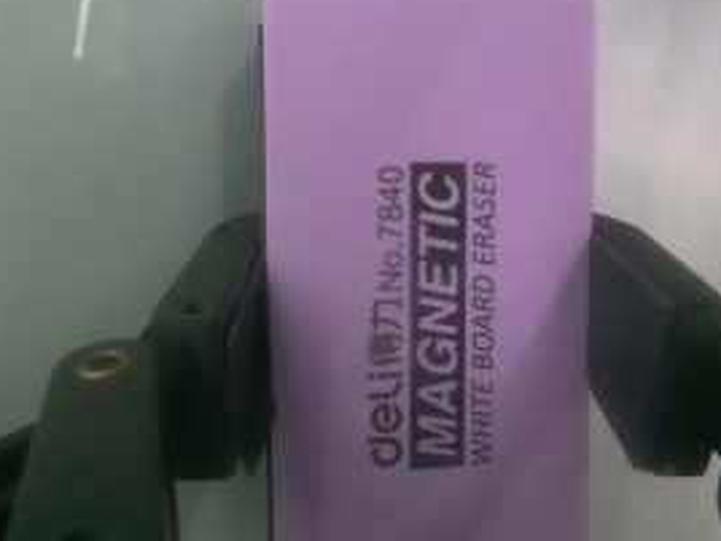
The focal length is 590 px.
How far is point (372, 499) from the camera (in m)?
0.077
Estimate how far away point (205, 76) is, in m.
0.122
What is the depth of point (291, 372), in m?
0.077
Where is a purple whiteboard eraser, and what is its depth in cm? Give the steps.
Position in the image: (429, 39)
Opposite edges: (267, 242), (587, 242)
Apparent size = 587 - 267 = 320 px
Actual size ~ 4.4 cm
Distance from the camera = focal length * actual size / apparent size = 590 * 4.4 / 320 = 8.1 cm
